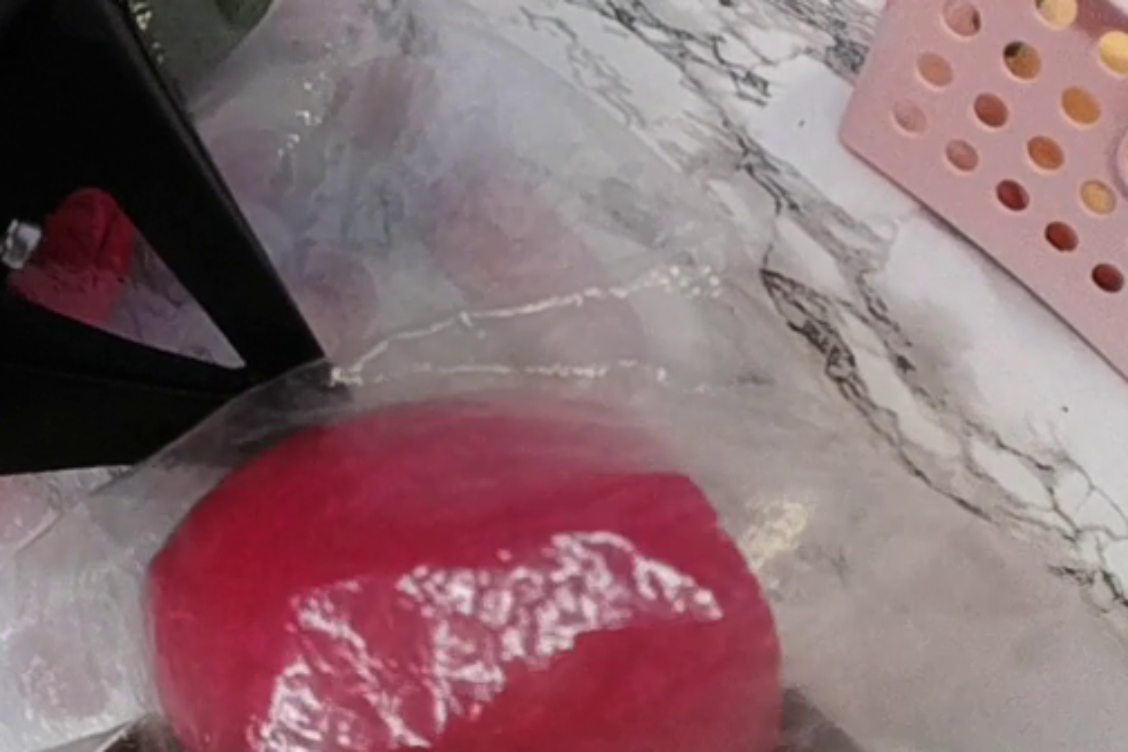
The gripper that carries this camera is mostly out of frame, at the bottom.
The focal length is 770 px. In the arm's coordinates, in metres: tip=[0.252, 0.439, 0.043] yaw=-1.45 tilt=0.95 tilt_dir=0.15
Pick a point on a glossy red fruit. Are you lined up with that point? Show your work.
Glossy red fruit: pixel (471, 656)
Where the gripper would land if it went straight down: (475, 749)
Offset right in the image: about 0.000 m
Offset up in the image: about 0.010 m
Image right, in the arm's axes = (cos(yaw), sin(yaw)) = (cos(-1.45), sin(-1.45)) = (0.121, -0.993)
Image up, in the arm's axes = (-sin(yaw), cos(yaw)) = (0.993, 0.121)
Move = offset right * image right + offset up * image up = 0.000 * (0.121, -0.993) + 0.010 * (0.993, 0.121) = (0.010, 0.001) m
Target = tip + move = (0.252, 0.439) + (0.010, 0.001) = (0.262, 0.440) m
Distance to move = sqrt(0.010^2 + 0.001^2) = 0.010 m
Lined up (within 0.02 m)? 0.010 < 0.02, so yes
